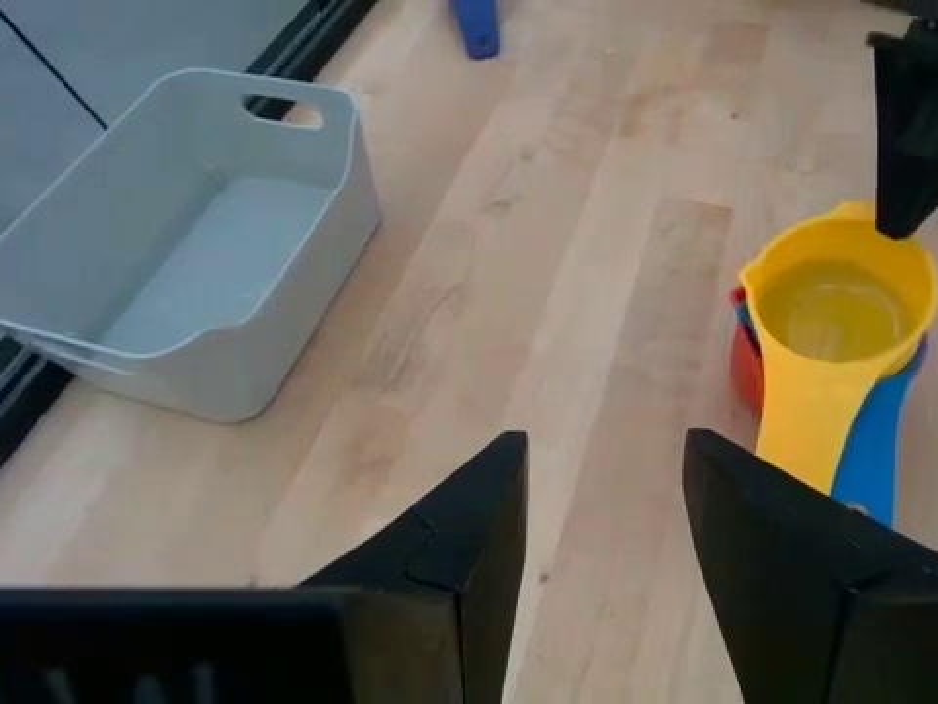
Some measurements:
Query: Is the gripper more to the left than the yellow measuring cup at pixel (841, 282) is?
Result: Yes.
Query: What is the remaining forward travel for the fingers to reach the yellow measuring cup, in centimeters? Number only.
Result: 21.3
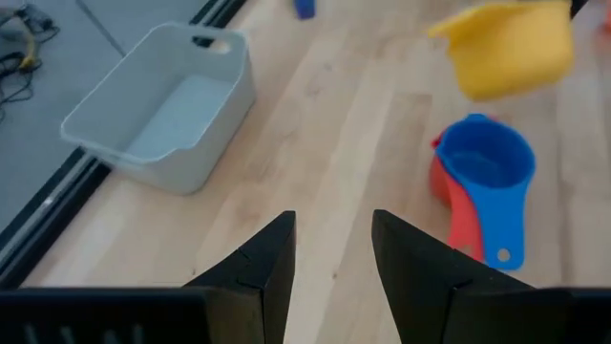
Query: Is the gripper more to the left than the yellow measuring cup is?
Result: Yes.
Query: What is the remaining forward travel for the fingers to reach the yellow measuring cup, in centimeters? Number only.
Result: 11.7
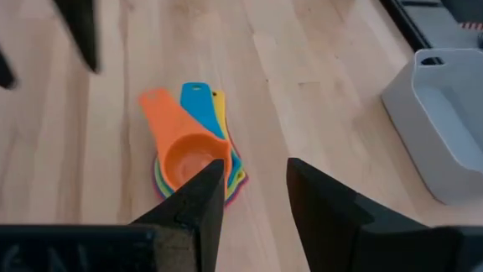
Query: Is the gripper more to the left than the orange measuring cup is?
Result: No.
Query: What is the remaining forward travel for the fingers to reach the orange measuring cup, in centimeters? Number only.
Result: 13.3
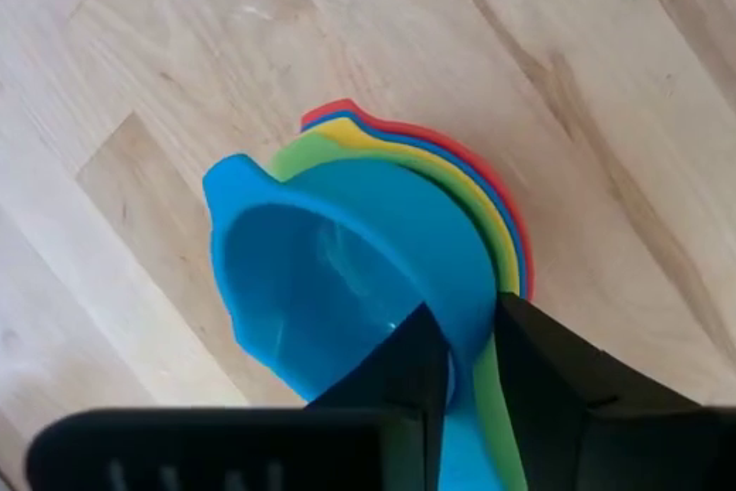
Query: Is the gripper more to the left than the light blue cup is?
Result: No.
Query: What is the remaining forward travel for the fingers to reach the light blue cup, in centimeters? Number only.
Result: 2.0
